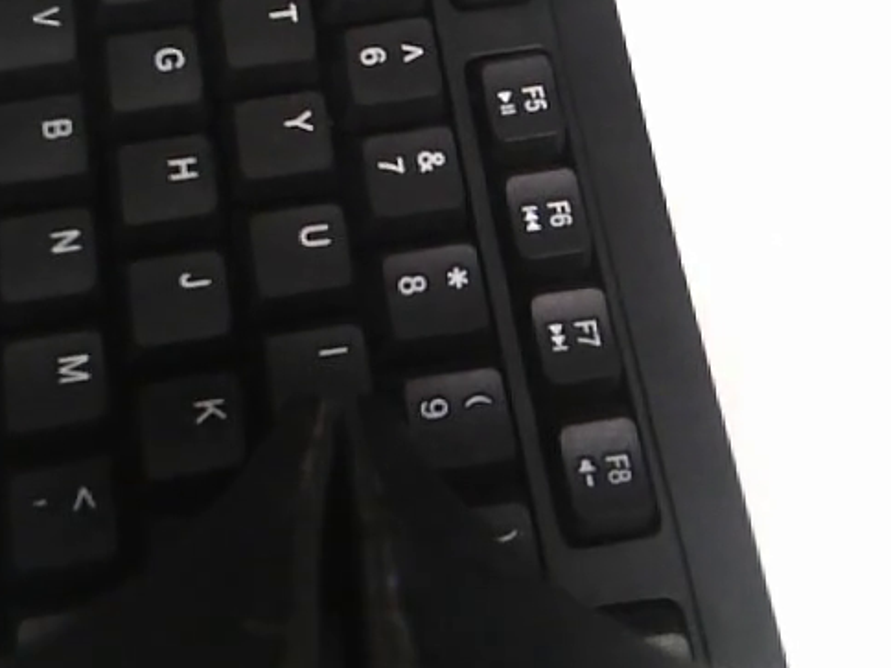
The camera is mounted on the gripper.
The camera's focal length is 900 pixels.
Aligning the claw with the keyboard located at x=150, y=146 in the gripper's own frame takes 2.9 cm to the left and 4.0 cm up.
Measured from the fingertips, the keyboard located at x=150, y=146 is 6.2 cm away.
